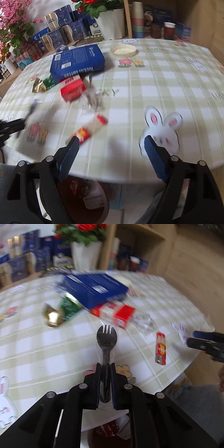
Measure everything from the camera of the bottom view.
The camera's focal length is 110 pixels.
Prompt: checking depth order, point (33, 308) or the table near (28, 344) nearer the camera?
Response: table near (28, 344)

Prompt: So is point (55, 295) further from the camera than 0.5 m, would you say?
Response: No.

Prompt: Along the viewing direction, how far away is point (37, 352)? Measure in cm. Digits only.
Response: 15.7

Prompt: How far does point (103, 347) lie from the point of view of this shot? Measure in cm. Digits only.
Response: 14.2

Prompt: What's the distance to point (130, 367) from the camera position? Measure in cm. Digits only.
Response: 17.9

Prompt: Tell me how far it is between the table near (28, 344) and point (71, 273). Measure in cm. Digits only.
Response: 21.8

